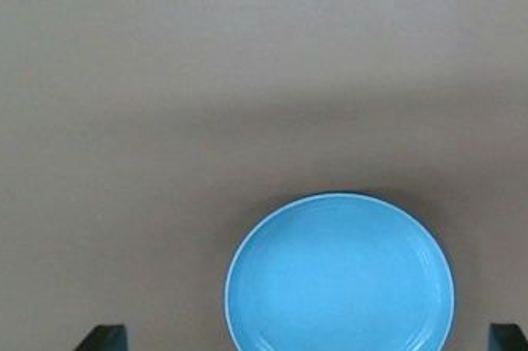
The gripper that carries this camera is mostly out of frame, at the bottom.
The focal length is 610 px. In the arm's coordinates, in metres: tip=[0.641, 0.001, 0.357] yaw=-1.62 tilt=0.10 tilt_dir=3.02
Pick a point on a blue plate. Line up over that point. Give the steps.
Blue plate: pixel (338, 288)
Spot straight below the gripper: (339, 101)
Gap right in the image ≈ -0.005 m
Gap up in the image ≈ -0.166 m
Image right, in the arm's axes = (cos(yaw), sin(yaw)) = (cos(-1.62), sin(-1.62)) = (-0.049, -0.999)
Image up, in the arm's axes = (-sin(yaw), cos(yaw)) = (0.999, -0.049)
Move = gap right × image right + gap up × image up = -0.005 × (-0.049, -0.999) + (-0.166) × (0.999, -0.049) = (-0.166, 0.013) m
New position = tip + move = (0.641, 0.001) + (-0.166, 0.013) = (0.475, 0.014) m
Length of the move = √((-0.166)² + 0.013²) = 0.167 m
Lined up to begin with (within 0.02 m)? 0.167 ≥ 0.02, so no
